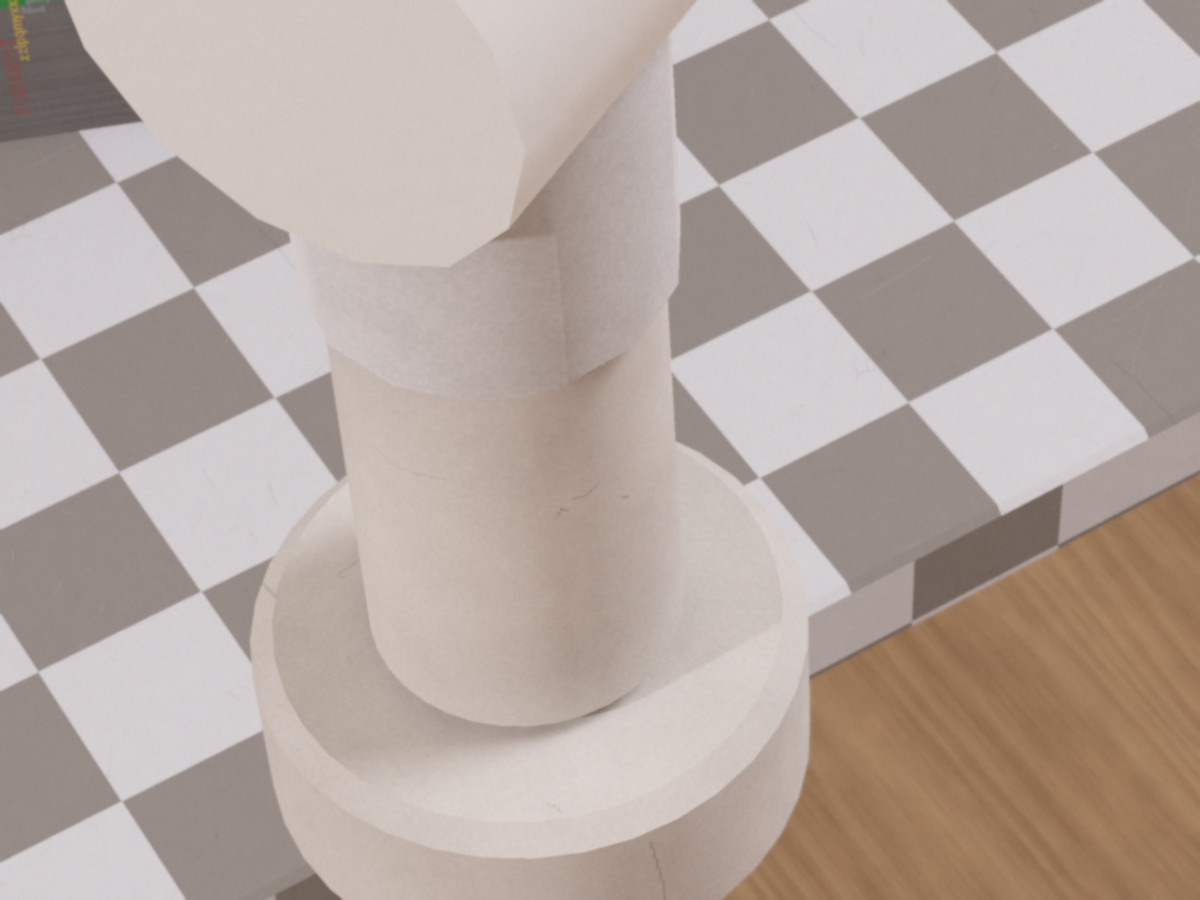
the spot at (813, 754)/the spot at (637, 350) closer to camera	the spot at (637, 350)
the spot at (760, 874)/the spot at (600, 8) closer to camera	the spot at (600, 8)
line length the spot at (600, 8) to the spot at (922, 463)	48.5 cm
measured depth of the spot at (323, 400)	95.0 cm
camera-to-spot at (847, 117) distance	100.2 cm
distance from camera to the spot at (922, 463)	93.1 cm
